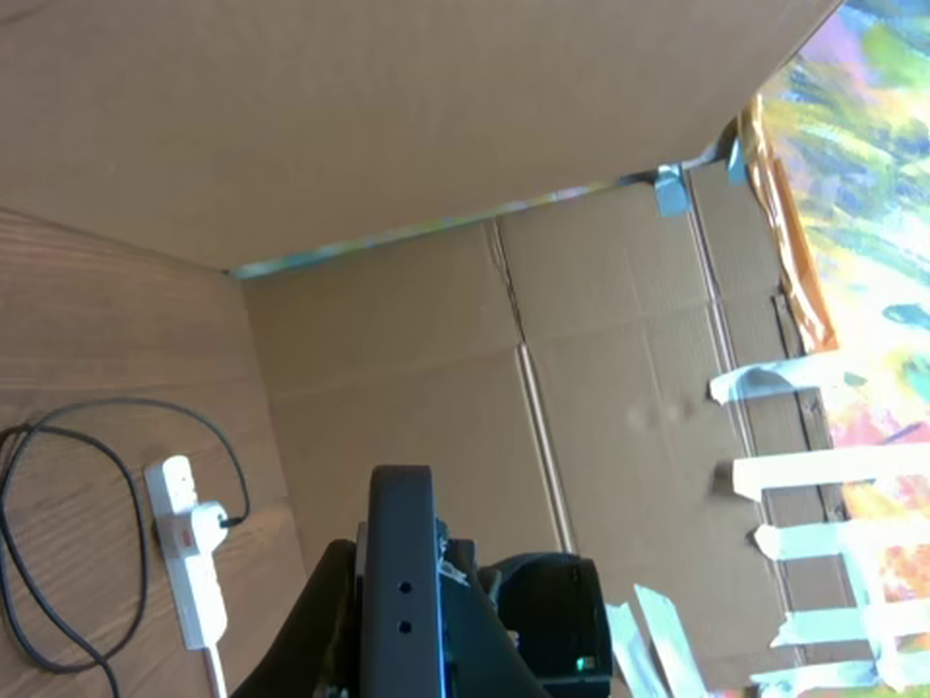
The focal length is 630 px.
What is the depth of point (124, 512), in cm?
62.5
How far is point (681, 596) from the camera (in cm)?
97.6
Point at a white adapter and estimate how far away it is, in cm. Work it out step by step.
Position in the image: (190, 520)
Edges: (176, 455), (220, 638)
Size in the image = sqrt((220 - 176)^2 + (638 - 455)^2) = 188 px
True size ≈ 20.8 cm
Distance from the camera = focal length * true size / size in the image = 630 * 20.8 / 188 = 69.7 cm
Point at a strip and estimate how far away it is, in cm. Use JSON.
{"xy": [857, 464], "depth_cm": 94.4}
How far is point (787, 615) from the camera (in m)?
0.955
